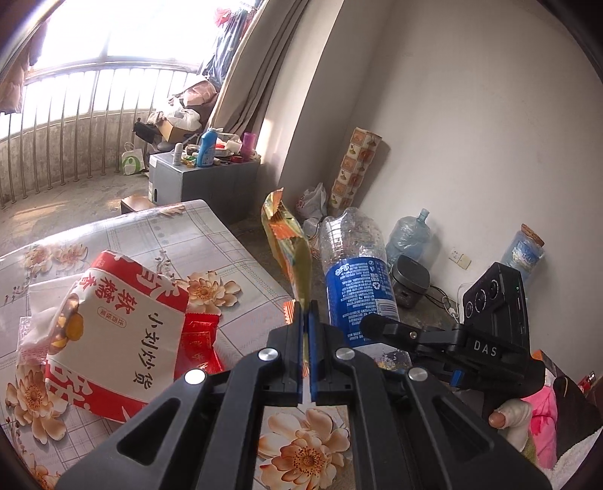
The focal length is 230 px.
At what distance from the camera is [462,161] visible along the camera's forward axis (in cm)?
117.1

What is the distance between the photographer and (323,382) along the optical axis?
68 mm

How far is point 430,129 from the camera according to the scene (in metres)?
1.226

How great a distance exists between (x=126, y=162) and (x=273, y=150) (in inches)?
55.09

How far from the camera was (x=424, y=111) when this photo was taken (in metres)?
1.205

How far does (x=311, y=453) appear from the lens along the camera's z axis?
17.9 centimetres

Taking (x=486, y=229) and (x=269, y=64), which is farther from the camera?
(x=486, y=229)

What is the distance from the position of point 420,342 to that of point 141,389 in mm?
227

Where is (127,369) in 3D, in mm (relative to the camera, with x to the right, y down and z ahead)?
(-154, 103, 144)

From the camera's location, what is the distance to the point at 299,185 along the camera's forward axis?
1.531 metres

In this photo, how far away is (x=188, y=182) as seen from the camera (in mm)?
910

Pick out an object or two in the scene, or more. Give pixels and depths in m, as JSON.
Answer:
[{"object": "small red packet", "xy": [198, 347], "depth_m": 0.231}, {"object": "large red-and-white snack bag", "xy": [113, 332], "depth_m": 0.149}, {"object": "yellow snack wrapper", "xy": [286, 241], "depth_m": 0.113}, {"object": "counter", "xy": [226, 249], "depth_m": 0.422}]

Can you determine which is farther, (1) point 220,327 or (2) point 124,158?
(2) point 124,158

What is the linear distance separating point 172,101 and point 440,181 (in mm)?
1877

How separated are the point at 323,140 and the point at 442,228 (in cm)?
102.3

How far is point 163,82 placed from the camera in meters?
1.366

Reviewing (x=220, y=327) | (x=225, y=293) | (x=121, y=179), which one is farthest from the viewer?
(x=121, y=179)

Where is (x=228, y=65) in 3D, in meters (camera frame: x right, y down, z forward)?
(-0.567, -1.457, 1.287)
